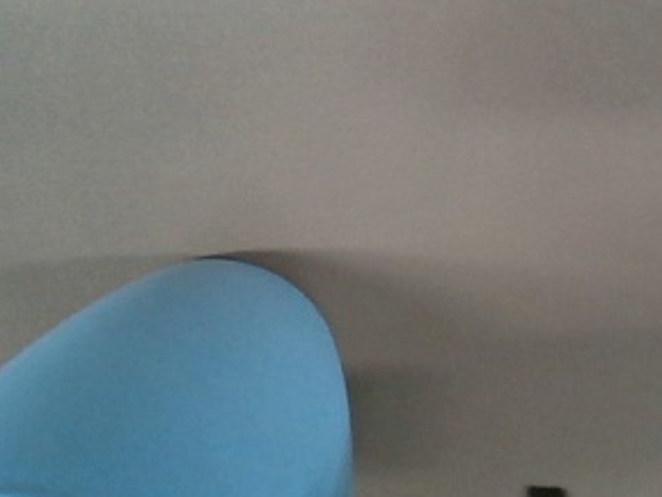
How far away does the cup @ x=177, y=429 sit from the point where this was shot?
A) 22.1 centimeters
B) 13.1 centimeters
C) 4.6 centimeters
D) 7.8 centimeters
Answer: B
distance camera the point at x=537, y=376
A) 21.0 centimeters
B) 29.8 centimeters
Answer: A
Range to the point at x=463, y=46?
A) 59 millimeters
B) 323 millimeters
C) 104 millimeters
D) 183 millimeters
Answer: D
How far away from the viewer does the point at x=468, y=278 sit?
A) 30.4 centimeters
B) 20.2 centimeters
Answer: B
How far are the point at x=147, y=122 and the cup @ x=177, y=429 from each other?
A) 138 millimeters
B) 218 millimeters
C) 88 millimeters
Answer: C
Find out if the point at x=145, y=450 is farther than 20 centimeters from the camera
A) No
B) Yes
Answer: A
